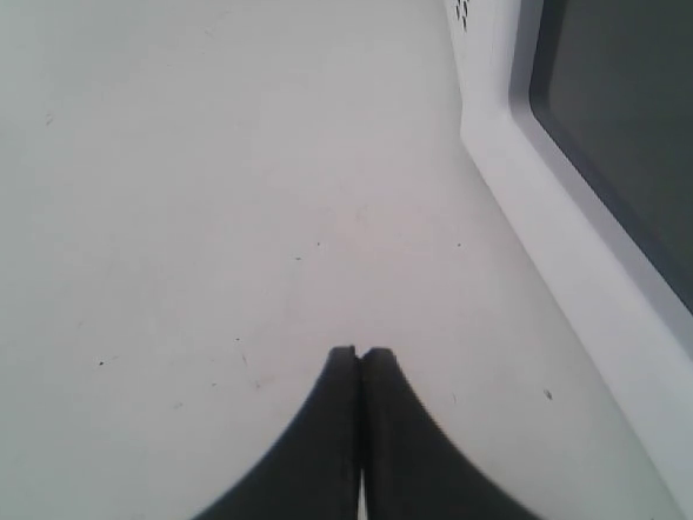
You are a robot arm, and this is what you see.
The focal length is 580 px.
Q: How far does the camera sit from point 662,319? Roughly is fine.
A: 198 millimeters, roughly.
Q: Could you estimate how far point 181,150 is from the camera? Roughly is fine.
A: Looks like 415 millimeters.
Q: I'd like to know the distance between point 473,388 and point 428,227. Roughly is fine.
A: Somewhere around 110 millimeters.
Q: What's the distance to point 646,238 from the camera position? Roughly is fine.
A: Close to 216 millimeters.
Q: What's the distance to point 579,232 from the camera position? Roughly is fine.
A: Looks like 236 millimeters.
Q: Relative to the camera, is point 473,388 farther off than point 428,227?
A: no
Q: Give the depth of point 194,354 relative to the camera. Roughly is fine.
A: 287 millimeters or so.
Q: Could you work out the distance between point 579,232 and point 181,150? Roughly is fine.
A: Best guess: 286 millimeters.
